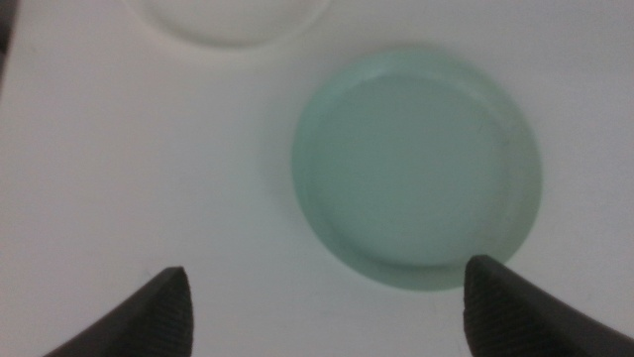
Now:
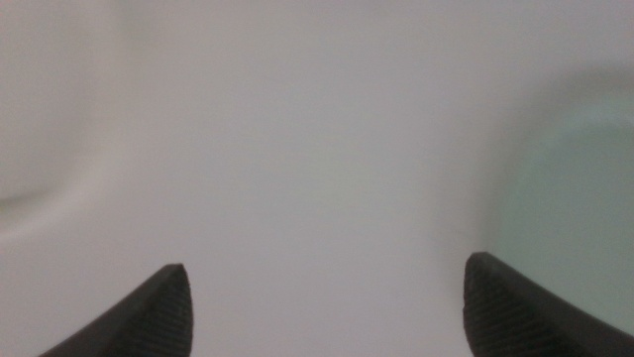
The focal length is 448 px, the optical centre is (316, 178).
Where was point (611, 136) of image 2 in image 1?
out of view
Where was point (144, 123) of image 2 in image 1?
[344, 23]
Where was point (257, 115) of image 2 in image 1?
[412, 31]
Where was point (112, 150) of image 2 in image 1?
[323, 34]
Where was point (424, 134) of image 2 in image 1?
[520, 62]
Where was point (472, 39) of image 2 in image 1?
[557, 14]
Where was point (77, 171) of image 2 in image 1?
[302, 41]
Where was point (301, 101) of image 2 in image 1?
[441, 28]
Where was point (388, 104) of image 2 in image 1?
[497, 41]
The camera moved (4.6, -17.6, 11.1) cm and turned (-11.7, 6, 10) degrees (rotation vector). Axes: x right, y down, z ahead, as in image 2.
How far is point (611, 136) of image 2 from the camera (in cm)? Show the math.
Match in image 1: out of view, so can't triangulate
Depth by eye ≈ 28.2 cm
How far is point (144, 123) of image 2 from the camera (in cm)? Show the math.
Match in image 1: (344, 23)
Lens distortion: small
Corrected for the turn = (344, 23) rotated by (11.7, -6, -10) degrees = (259, -88)
Disparity in y = -88 - 123 = -211 px
Pixels from centre = -88 - 178 = -266 px
Depth = (focal length * move down - pixels from centre * move ahead) / disparity = (448 * (-17.6) - (-266) * 11.1) / (-211) = (-7884.8 - (-2952.6)) / (-211) = -4932.2 / (-211) = 23.4 cm
